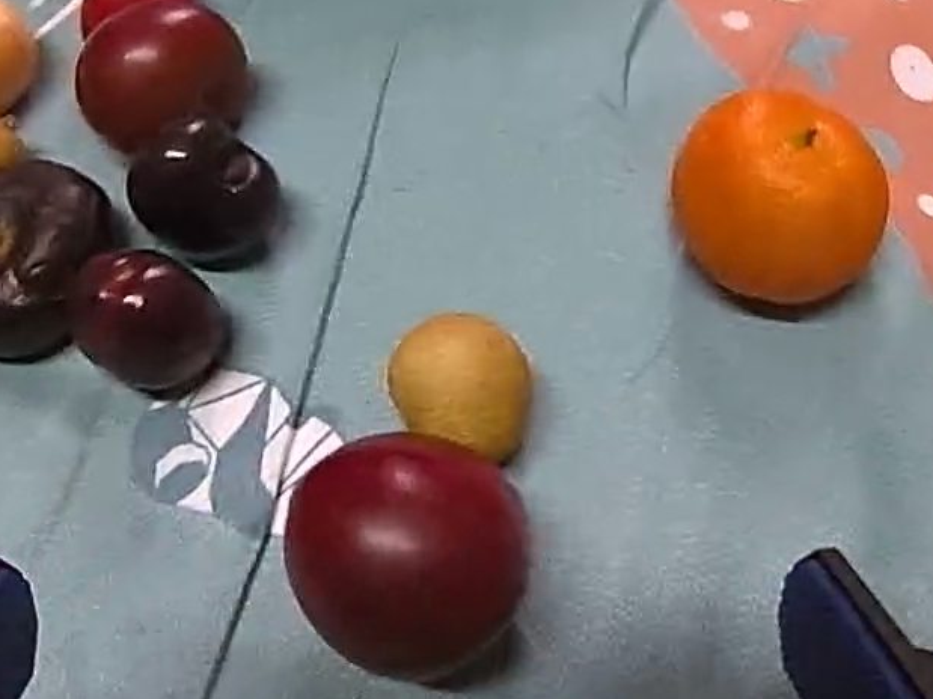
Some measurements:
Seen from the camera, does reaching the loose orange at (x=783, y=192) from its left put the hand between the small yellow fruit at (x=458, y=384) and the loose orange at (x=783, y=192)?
yes
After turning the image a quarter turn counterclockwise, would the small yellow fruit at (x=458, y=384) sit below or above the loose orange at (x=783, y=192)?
below
